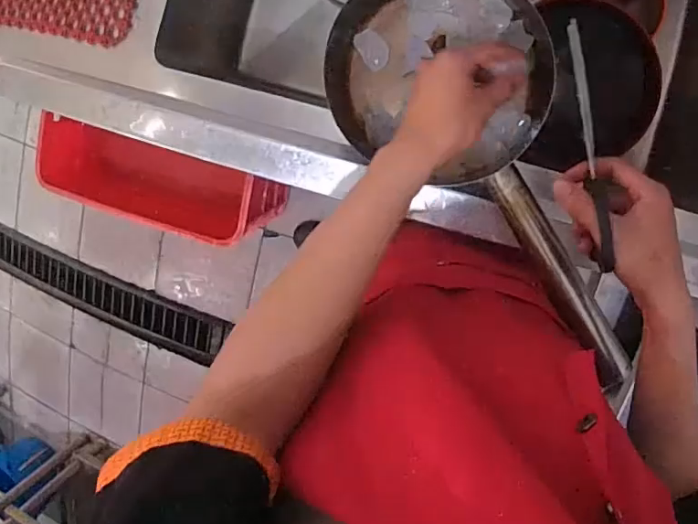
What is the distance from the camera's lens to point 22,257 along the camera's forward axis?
68.74 inches

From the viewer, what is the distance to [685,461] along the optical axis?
37.8 cm

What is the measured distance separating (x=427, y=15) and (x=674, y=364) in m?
0.393

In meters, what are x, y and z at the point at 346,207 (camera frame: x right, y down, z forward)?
(-0.002, -0.038, 0.393)

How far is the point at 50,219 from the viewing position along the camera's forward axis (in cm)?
165.5

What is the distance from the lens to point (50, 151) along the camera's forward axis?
1.255 m

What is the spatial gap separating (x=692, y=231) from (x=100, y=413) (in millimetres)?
1884

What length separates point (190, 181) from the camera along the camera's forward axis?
46.46 inches

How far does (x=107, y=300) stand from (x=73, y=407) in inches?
18.48

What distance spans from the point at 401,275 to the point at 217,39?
0.473m

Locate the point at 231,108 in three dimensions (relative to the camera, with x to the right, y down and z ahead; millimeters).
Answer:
(-127, -159, 574)

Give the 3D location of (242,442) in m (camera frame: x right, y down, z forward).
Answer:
(-0.065, 0.110, 0.325)

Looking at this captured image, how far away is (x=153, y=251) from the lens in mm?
1597

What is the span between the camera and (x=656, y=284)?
0.366 meters

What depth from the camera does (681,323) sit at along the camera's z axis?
14.40 inches

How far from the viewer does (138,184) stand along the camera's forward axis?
121.4 centimetres
